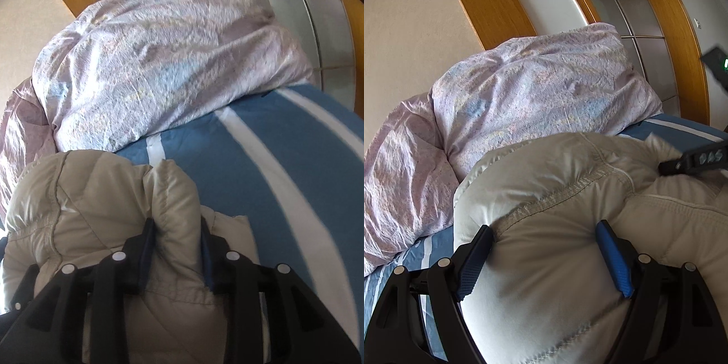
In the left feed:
> How far does the spot at pixel [146, 232] lie from the point of view of this shot? A rough figure will do.
It's about 9cm away.
> How far does the jacket at [93, 196] lie from the point of view of this shot? A rough figure will do.
It's about 12cm away.
> How far does the spot at pixel [70, 115] lie from the point of view of this shot? A rough figure will do.
It's about 29cm away.
> How far does the spot at pixel [152, 57] lie from the point of view of this shot? A rough figure will do.
It's about 21cm away.
> How far does the spot at pixel [315, 188] lie from the point of view of this shot? A rough figure will do.
It's about 13cm away.
> How far does the spot at pixel [233, 198] lie from the point of view of this shot? A rough figure will do.
It's about 17cm away.
